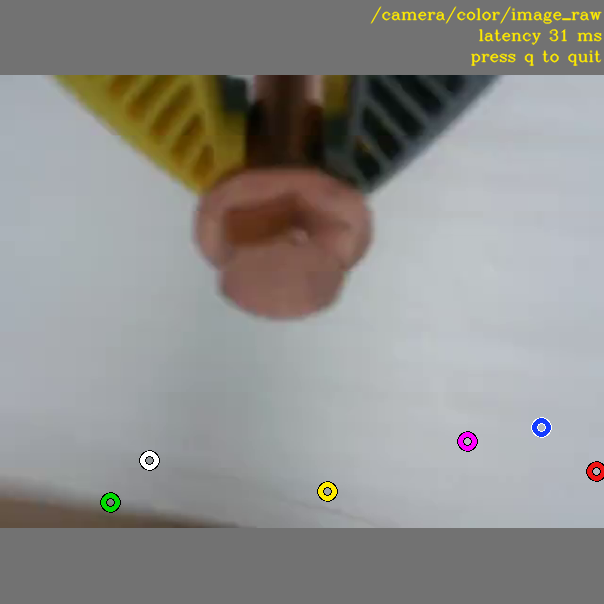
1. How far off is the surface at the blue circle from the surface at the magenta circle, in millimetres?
49
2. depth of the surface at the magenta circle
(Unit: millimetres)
268
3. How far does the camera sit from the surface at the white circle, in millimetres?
264
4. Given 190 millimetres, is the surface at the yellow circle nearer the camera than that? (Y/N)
N
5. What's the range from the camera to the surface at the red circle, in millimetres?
260
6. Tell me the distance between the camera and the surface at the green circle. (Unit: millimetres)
253
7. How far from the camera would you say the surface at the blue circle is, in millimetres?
272
